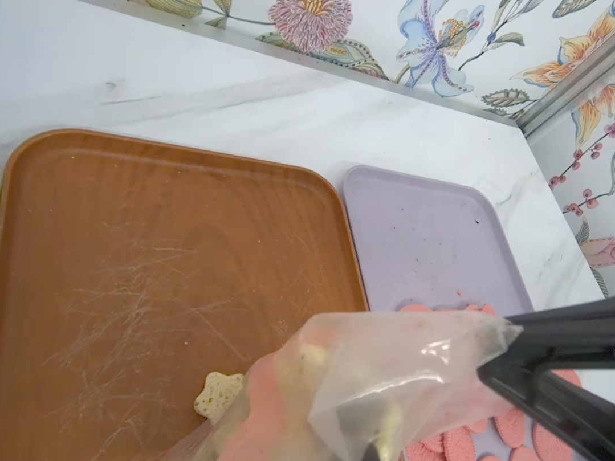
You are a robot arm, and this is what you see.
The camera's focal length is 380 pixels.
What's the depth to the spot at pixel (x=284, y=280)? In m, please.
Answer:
about 0.287 m
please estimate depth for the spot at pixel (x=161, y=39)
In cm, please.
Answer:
about 35.3 cm
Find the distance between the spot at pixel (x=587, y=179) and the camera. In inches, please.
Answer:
about 23.3 in
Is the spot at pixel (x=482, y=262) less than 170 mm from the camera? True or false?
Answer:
false
